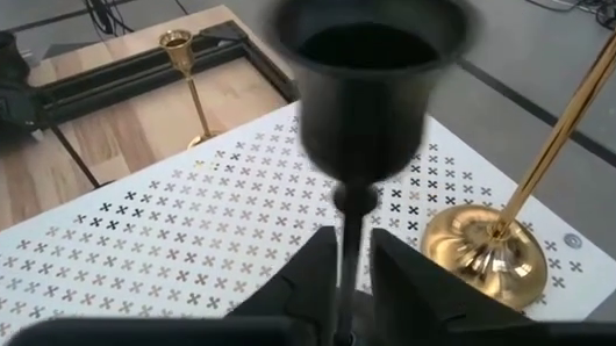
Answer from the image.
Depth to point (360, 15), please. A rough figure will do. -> 66 mm
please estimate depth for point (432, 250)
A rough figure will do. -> 207 mm
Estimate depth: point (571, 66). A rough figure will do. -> 1921 mm
